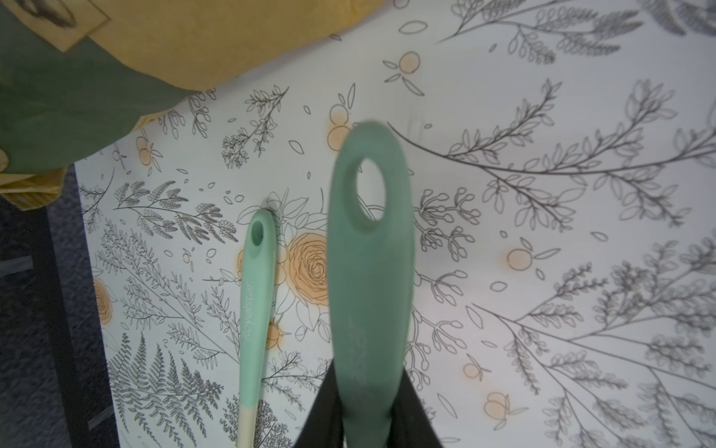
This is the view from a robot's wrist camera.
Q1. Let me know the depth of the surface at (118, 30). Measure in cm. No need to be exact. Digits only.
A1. 8

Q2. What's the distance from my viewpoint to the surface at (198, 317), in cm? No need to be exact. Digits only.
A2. 17

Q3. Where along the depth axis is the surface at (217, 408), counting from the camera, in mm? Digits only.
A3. 184

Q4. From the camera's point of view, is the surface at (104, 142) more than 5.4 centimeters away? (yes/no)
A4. yes

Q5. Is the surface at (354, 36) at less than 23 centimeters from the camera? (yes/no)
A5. yes

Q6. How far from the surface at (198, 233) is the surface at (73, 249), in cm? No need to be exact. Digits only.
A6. 18

